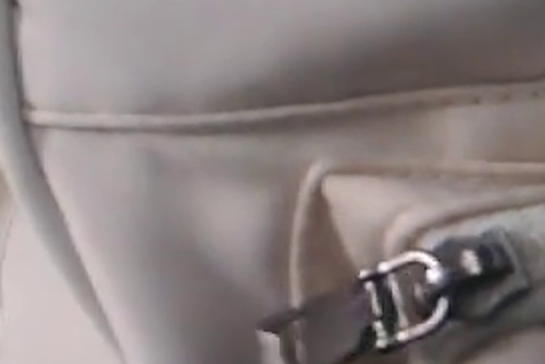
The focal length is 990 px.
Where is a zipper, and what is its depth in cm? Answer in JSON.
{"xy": [505, 272], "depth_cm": 10.9}
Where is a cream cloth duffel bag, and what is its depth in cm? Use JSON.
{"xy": [509, 47], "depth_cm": 12.2}
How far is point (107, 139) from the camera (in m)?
0.13
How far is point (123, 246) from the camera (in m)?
0.13
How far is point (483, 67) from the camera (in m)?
0.12
